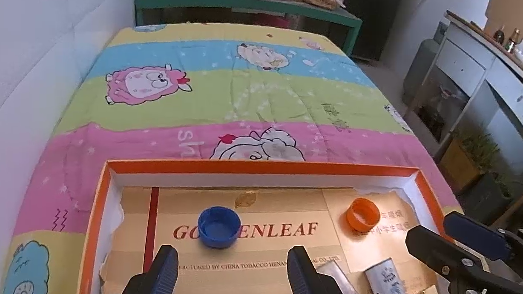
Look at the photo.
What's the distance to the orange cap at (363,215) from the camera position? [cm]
Approx. 22 cm

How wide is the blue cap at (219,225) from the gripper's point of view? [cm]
Approx. 3 cm

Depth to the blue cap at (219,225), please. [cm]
Approx. 20 cm

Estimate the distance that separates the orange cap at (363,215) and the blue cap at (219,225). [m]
Approx. 0.13 m

